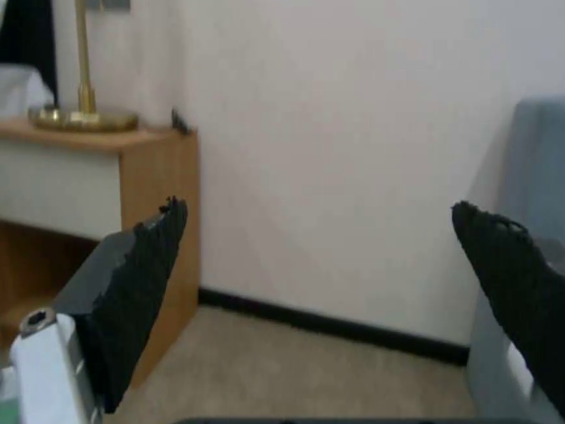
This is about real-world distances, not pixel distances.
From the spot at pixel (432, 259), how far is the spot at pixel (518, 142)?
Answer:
299 mm
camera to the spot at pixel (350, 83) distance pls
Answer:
838 mm
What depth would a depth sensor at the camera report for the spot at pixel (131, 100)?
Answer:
1000 mm
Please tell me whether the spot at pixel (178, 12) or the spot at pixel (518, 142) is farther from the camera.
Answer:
The spot at pixel (178, 12)
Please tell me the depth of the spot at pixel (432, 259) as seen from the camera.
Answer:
866 mm
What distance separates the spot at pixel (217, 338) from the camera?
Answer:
928 mm
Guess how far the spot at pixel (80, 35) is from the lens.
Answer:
770 mm
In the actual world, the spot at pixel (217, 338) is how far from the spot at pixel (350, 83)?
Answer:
656 mm
